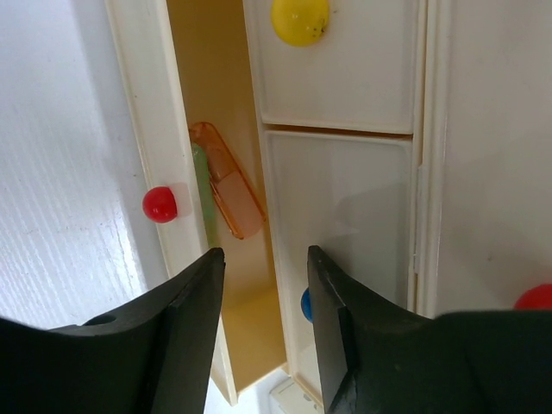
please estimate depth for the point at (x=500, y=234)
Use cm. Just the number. 8.3
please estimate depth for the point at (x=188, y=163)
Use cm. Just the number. 13.9
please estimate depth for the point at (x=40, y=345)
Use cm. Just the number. 3.7
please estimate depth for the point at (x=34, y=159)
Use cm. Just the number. 17.2
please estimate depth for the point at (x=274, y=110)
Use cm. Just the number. 14.2
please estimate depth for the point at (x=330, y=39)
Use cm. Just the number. 10.7
